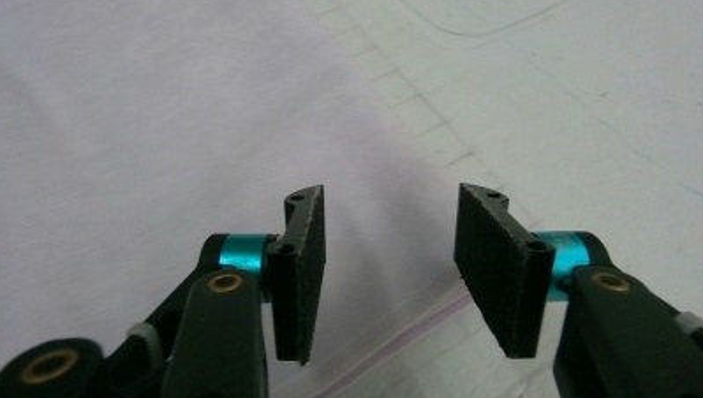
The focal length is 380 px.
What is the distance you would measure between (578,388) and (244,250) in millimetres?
67

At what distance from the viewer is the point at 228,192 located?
16.0 centimetres

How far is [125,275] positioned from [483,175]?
0.147 m

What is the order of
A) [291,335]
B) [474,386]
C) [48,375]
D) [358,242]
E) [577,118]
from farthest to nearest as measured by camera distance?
[577,118], [358,242], [474,386], [291,335], [48,375]

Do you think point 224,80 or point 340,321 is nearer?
point 340,321

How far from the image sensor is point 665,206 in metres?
0.151

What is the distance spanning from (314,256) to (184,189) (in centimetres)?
9.8

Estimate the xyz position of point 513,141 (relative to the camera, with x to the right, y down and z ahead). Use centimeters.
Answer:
(7.2, -2.5, 16.9)

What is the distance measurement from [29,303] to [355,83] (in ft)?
0.528

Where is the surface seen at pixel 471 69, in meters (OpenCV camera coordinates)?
(0.059, -0.064, 0.190)

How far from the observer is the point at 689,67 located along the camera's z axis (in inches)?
7.32

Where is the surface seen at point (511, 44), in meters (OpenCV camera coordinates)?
(0.082, -0.079, 0.196)

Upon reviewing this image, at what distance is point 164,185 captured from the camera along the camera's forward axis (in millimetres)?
161

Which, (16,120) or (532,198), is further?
(16,120)

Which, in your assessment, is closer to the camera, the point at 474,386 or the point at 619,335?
the point at 619,335

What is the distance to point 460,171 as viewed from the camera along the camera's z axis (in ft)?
0.532

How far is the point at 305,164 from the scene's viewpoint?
16.6 cm

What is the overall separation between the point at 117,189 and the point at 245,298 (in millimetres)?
126

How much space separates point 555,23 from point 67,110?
9.88 inches

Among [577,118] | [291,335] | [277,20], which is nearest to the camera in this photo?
[291,335]

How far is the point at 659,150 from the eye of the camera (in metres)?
0.164

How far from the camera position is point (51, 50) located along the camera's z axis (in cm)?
20.5

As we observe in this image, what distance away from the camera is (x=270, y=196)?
15.9 centimetres
